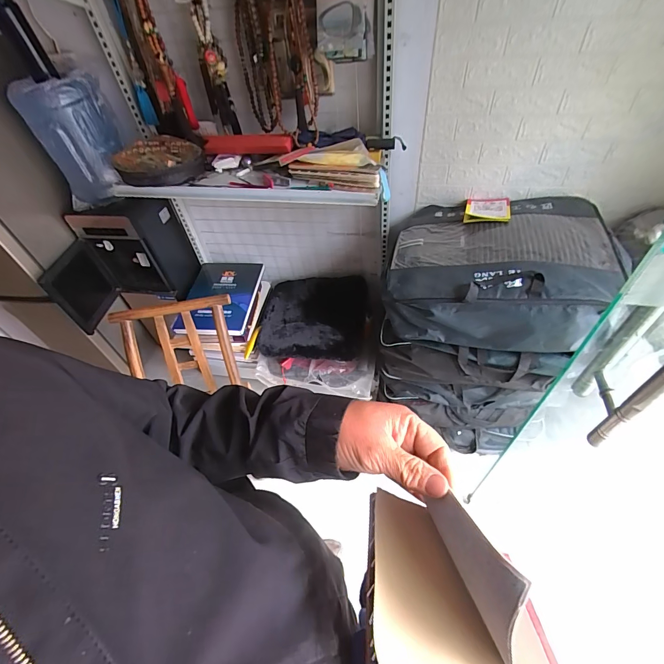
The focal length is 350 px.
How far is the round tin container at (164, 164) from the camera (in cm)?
115.1
